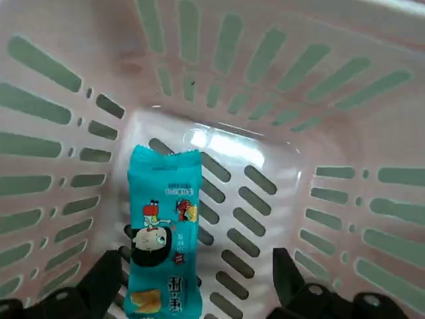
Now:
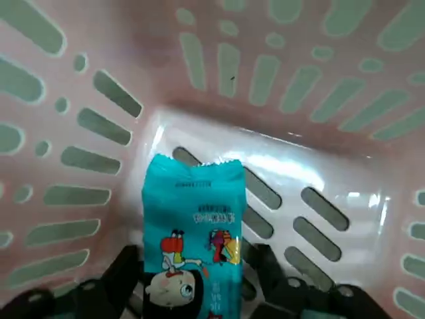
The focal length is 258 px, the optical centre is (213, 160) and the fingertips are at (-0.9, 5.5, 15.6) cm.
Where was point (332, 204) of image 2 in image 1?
[265, 177]
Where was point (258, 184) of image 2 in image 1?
[214, 164]
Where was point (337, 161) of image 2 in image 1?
[269, 147]
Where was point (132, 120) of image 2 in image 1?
[118, 121]
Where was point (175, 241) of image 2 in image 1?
[152, 208]
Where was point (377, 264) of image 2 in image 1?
[292, 215]
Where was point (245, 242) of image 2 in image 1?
[204, 206]
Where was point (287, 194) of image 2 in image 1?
[234, 171]
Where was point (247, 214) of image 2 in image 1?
[206, 186]
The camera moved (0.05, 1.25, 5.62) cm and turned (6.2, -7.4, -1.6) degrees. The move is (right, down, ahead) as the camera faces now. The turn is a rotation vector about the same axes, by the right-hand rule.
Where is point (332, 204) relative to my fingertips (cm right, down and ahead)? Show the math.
Same point in image 1: (265, 177)
Lens distortion: small
Without the rotation = (265, 177) rotated by (-6.2, 7.4, 1.6) degrees = (301, 209)
Disparity in x = 301 - 332 = -31 px
Pixels from centre = 301 - 213 = 88 px
Depth = (focal length * move right - pixels from centre * move ahead) / disparity = (258 * 0.05 - 88 * 5.62) / (-31) = (12.9 - 494.56) / (-31) = -481.66 / (-31) = 15.5 cm
Right of the camera = (x - centre x) * depth / focal length = (332 - 213) * 15.5 / 258 = 7.1 cm
Down from the camera = (y - centre y) * depth / focal length = (204 - 160) * 15.5 / 258 = 2.6 cm
From the fingertips = (right, down, depth) - fingertips = (7.1, 2.6, 15.5) - (-0.9, 5.5, 15.6) = (8.0, -2.9, -0.1) cm
Would closing now pinch that exact spot? no
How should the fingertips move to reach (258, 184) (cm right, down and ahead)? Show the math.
Same point in image 1: (214, 164)
Lens distortion: small
Without the rotation = (214, 164) rotated by (-6.2, 7.4, 1.6) degrees = (247, 193)
Disparity in x = 247 - 258 = -11 px
Pixels from centre = 247 - 213 = 34 px
Depth = (focal length * move right - pixels from centre * move ahead) / disparity = (258 * 0.05 - 34 * 5.62) / (-11) = (12.9 - 191.08) / (-11) = -178.18 / (-11) = 16.2 cm
Right of the camera = (x - centre x) * depth / focal length = (258 - 213) * 16.2 / 258 = 2.8 cm
Down from the camera = (y - centre y) * depth / focal length = (184 - 160) * 16.2 / 258 = 1.5 cm
From the fingertips = (right, down, depth) - fingertips = (2.8, 1.5, 16.2) - (-0.9, 5.5, 15.6) = (3.7, -4.0, 0.6) cm
Would closing now pinch that exact spot? no
